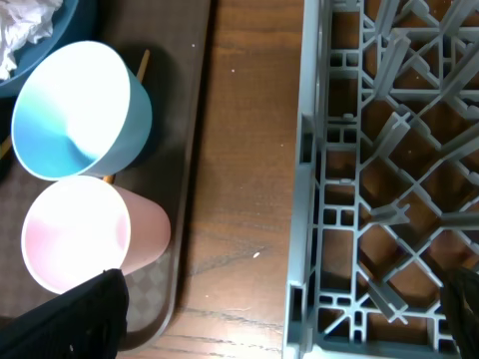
Query: how far do the fingers have to go forward to get to the tissue seen at (22, 16)
(Unit: cm)
Result: 27.3 cm
Query: In this picture, how far from the camera is the pinkish-white cup seen at (96, 229), in cm?
Result: 25.9 cm
Query: In the wrist camera, up or down from the end effector centerline, how far is the tissue seen at (22, 16), in cm?
Result: 8.5 cm up
Query: Compute the lateral displacement of the pinkish-white cup seen at (96, 229) from the center of the fingertips. (Unit: cm)
Result: 14.9 cm to the left
